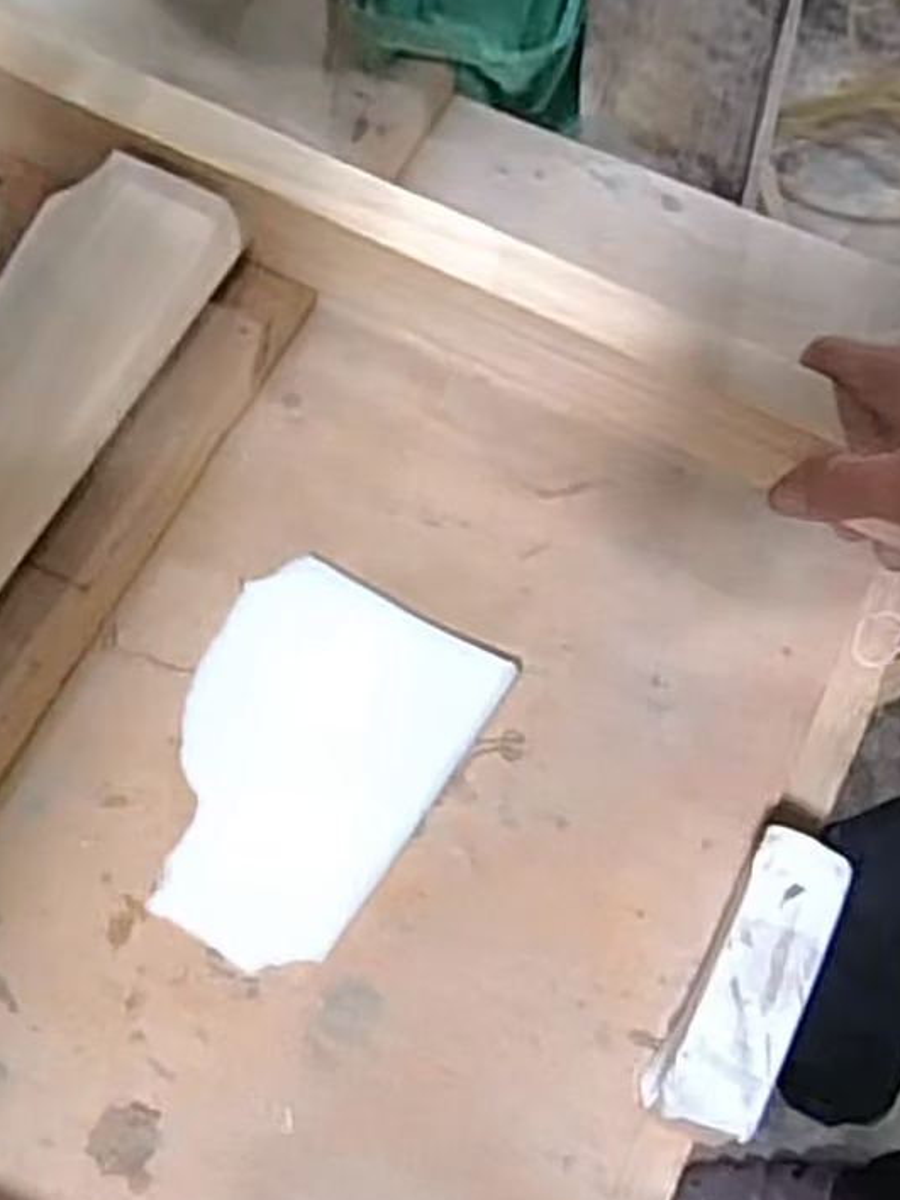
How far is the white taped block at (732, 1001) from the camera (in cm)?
53.4
